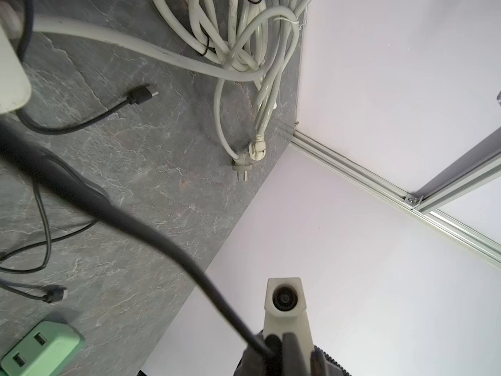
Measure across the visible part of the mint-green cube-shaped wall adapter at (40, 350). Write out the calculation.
Physical size ≈ 4.7 cm
Edge pixels: (26, 336), (60, 371)
Apparent size = √((60 - 26)² + (371 - 336)²) = 49 px
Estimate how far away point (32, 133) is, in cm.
14.2
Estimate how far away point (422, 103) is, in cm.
42.5
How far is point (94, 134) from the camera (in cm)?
17.5
